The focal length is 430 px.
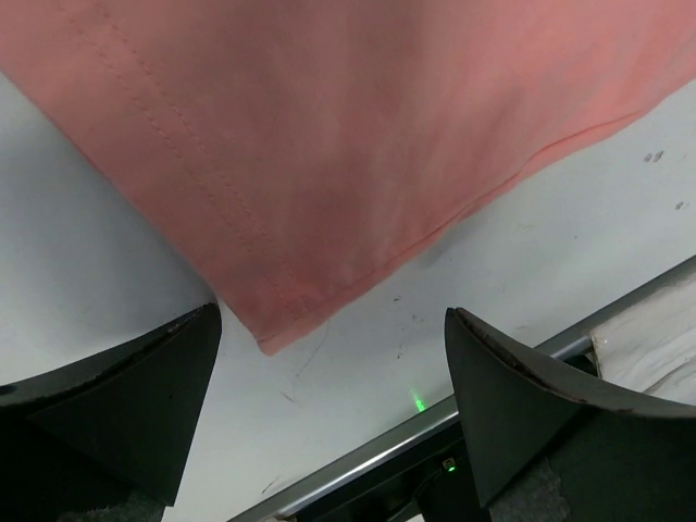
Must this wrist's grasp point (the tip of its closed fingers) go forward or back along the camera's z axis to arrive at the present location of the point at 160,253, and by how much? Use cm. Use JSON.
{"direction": "back", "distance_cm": 1.8}

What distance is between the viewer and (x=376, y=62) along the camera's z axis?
0.376 feet

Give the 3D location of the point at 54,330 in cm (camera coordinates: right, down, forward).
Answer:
(-9.4, 2.1, 13.6)

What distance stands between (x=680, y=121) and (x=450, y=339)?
0.404 feet

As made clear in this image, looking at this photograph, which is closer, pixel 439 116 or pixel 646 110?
pixel 439 116

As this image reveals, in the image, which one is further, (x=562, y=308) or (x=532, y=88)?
(x=562, y=308)

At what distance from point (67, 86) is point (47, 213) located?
36 millimetres

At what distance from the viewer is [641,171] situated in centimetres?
17.1

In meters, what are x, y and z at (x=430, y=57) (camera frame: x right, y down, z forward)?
(0.023, -0.058, 0.118)

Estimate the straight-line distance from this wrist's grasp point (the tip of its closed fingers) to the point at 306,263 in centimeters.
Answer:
1.9

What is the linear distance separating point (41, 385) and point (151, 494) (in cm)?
4.2

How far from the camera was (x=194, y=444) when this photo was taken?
193mm

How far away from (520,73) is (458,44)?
0.025 meters

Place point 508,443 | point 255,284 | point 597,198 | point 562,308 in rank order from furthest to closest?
1. point 562,308
2. point 597,198
3. point 255,284
4. point 508,443

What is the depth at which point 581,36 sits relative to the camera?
127 mm

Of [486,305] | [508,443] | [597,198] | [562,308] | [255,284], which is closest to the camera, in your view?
[508,443]

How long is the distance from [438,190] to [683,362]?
24.6cm

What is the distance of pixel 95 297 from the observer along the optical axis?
0.133 m

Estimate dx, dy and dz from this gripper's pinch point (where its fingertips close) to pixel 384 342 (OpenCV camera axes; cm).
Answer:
(2.3, 1.7, 3.9)

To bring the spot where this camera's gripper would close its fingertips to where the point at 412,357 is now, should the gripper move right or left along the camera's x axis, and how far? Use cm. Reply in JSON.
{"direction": "right", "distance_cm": 3.7}

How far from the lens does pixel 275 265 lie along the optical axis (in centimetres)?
14.4

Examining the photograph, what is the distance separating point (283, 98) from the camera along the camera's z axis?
0.372 ft

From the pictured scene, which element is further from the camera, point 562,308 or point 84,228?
point 562,308

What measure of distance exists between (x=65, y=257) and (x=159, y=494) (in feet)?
0.233

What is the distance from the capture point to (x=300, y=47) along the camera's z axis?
0.107 m

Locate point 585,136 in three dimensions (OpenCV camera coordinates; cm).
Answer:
(8.6, -4.6, 15.2)

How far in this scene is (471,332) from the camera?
0.392 ft
